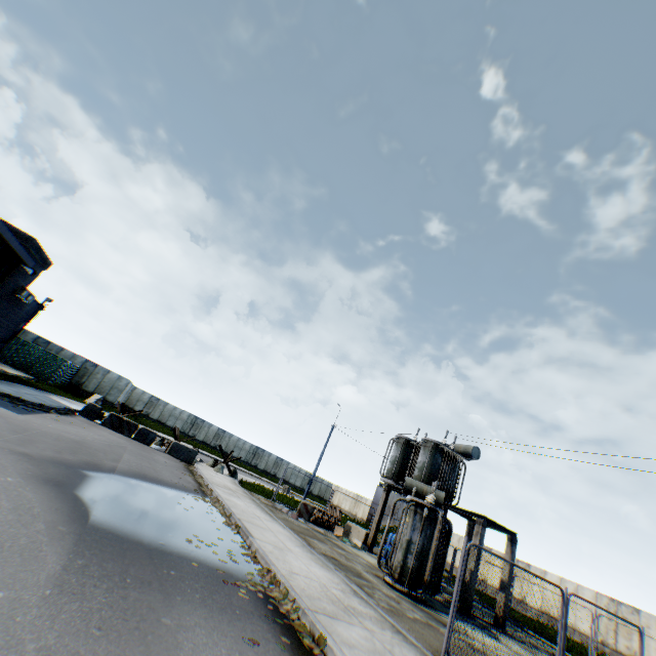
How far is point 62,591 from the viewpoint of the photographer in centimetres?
355

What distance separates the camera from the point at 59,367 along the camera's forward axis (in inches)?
1150

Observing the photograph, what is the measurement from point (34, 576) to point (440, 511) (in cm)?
1237

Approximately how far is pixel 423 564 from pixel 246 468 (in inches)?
1508

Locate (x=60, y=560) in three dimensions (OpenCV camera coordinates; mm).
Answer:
(-3355, 2917, 4121)

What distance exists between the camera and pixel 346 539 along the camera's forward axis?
18.9m

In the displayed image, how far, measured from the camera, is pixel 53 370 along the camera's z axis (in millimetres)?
28969

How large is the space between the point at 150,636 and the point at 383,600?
25.0 ft

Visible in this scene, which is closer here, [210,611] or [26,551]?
[26,551]

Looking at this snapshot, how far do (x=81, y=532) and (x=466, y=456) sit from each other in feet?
63.4

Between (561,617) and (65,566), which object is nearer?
(65,566)

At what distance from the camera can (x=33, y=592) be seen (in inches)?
131

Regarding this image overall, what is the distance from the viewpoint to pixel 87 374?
1388 inches

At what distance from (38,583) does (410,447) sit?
769 inches

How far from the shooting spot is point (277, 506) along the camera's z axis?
1859cm

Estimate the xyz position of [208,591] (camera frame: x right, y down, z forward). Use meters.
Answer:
(-1.87, 4.14, 5.14)

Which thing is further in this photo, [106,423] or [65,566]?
[106,423]

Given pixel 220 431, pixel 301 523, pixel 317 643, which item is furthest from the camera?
pixel 220 431

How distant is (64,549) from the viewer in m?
4.38

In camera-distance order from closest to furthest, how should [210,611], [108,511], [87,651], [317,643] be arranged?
[87,651] → [210,611] → [317,643] → [108,511]

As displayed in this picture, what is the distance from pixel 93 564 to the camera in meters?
4.38

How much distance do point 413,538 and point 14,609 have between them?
38.4 ft

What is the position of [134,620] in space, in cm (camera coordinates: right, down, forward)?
(-215, 326, 365)
